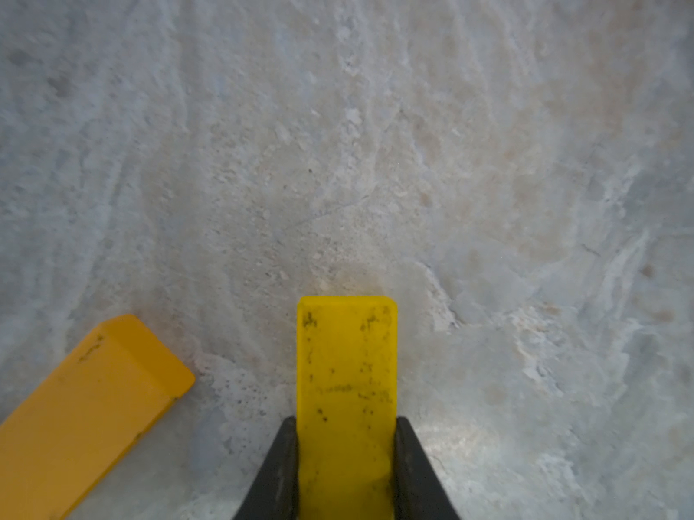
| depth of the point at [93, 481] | 8.1 cm. |
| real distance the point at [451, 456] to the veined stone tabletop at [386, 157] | 10.2 cm. |
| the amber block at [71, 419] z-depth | 8.0 cm. |
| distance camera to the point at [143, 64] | 9.2 cm. |
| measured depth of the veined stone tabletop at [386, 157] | 9.9 cm. |
